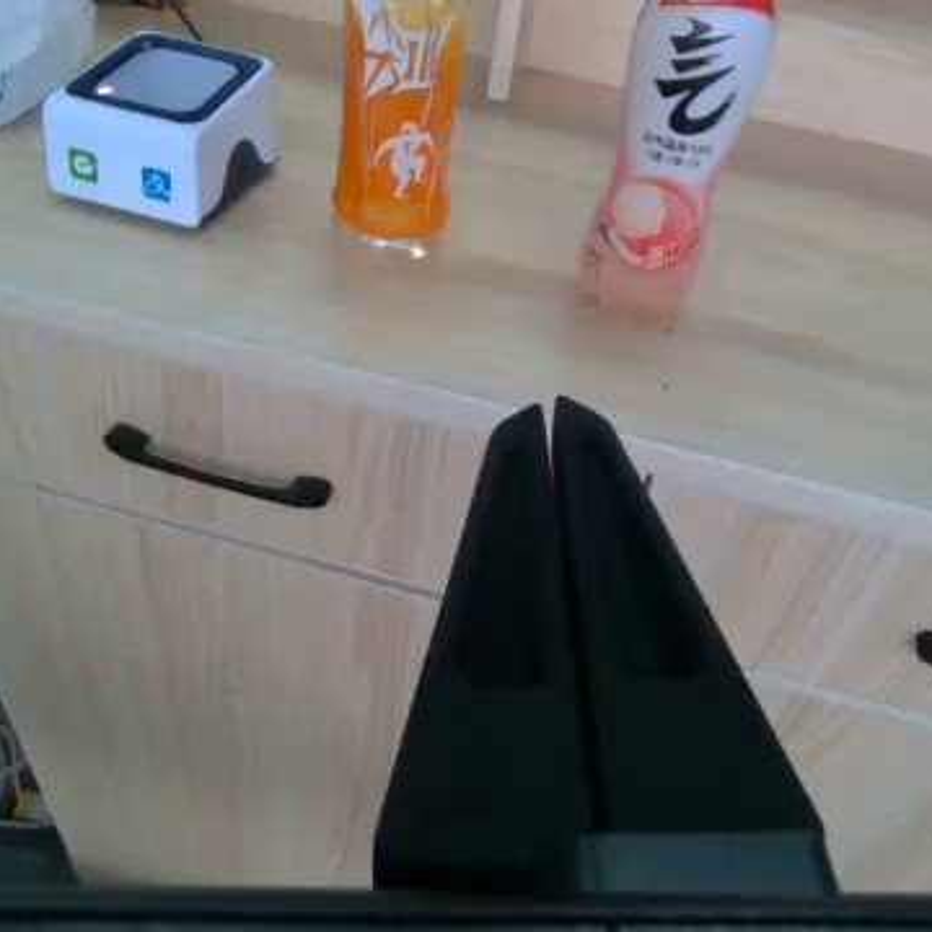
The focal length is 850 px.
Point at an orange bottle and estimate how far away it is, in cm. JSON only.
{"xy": [402, 117], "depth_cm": 44.1}
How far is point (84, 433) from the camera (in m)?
0.443
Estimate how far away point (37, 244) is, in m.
0.463
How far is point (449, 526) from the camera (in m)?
0.441
